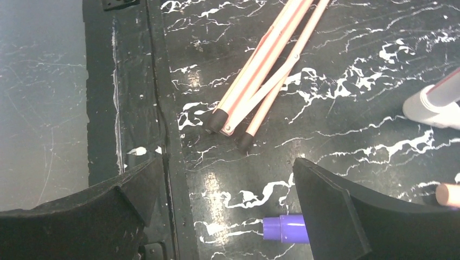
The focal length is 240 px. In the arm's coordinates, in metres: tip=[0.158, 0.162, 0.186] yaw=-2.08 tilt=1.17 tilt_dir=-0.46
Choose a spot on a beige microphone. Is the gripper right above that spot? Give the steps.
Beige microphone: pixel (447, 190)
Going straight down, the gripper lands at: (245, 184)
Offset right in the image ≈ 0.227 m
Offset up in the image ≈ -0.015 m
Image right, in the arm's axes = (cos(yaw), sin(yaw)) = (cos(-2.08), sin(-2.08)) = (-0.487, -0.873)
Image up, in the arm's axes = (-sin(yaw), cos(yaw)) = (0.873, -0.487)
Move = offset right * image right + offset up * image up = 0.227 * (-0.487, -0.873) + (-0.015) * (0.873, -0.487) = (-0.124, -0.191) m
Target = tip + move = (0.158, 0.162) + (-0.124, -0.191) = (0.034, -0.029) m
Distance to move = sqrt((-0.124)^2 + (-0.191)^2) = 0.228 m
Lined up (within 0.02 m)? 0.228 >= 0.02, so no
